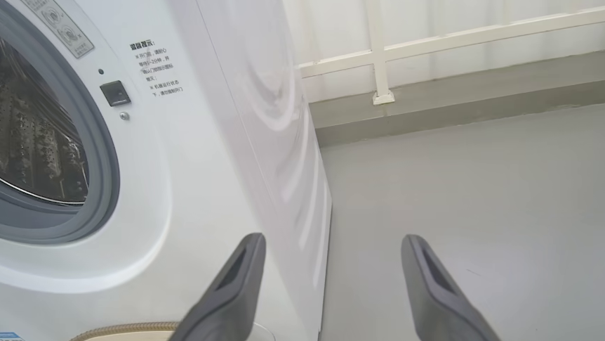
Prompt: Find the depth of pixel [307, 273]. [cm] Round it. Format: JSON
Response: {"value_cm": 55}

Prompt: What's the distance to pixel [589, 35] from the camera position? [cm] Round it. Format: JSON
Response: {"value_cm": 114}

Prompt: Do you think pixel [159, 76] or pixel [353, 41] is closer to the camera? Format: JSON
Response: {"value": "pixel [159, 76]"}

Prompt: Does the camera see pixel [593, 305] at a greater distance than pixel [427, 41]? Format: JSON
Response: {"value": false}

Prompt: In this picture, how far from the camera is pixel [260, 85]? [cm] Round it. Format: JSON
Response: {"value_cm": 47}

